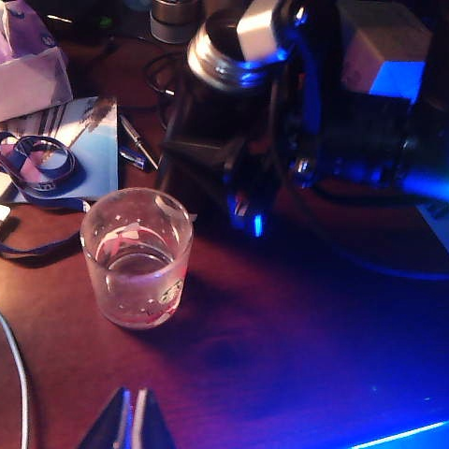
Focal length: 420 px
Input: Which is safer from a crop that removes the bottom part of the photo, the tissue pack at 13,61 or the lanyard at 22,168? Format: JSON
Output: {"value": "the tissue pack"}
Input: After a pan to centre the tissue pack at 13,61 that goes twice as far as needed, on which side of centre does the tissue pack at 13,61 end up, right or left? Format: JSON
Output: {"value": "right"}
Input: If x were measured rightward from the left edge, which of the lanyard at 22,168 and the image centre would have the higher x, the centre or the object? Format: JSON
Output: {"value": "the centre"}
